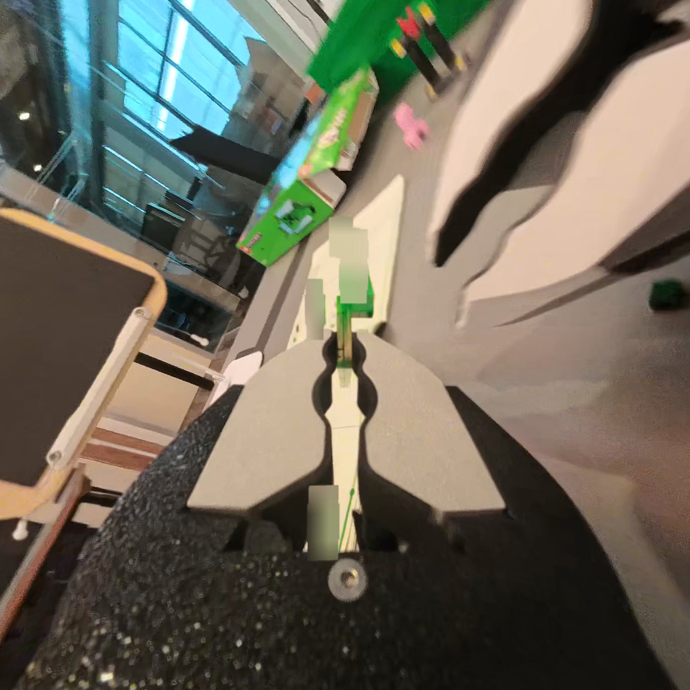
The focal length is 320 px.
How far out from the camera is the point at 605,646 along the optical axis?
1.76 inches

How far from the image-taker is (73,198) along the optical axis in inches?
171.20

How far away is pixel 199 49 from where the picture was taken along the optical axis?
401.5 cm

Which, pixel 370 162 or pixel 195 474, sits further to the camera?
pixel 370 162

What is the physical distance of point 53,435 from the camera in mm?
368

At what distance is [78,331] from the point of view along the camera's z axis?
404mm

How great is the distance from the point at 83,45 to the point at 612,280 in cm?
580.1

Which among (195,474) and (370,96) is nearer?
(195,474)

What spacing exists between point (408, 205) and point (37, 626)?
1946 millimetres

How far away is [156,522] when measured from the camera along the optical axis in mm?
60

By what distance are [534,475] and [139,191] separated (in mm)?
6390

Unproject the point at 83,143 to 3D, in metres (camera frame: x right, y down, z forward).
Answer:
(-3.588, -2.757, 4.540)

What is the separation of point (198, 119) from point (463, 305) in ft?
19.673

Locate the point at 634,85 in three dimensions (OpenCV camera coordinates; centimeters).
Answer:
(6.0, -5.3, 6.8)

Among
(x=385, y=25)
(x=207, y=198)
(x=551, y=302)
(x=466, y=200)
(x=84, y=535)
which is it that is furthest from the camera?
(x=207, y=198)

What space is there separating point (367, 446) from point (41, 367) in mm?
475

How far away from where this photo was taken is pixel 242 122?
3.896m

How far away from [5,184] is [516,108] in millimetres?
4494

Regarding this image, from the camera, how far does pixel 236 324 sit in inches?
142.94

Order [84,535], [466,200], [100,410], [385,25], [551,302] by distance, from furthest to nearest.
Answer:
1. [84,535]
2. [385,25]
3. [100,410]
4. [466,200]
5. [551,302]

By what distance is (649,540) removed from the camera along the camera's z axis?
106mm

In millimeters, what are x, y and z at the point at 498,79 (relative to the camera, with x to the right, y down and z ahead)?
(46, -79, 99)

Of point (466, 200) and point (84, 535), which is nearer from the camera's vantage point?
point (466, 200)
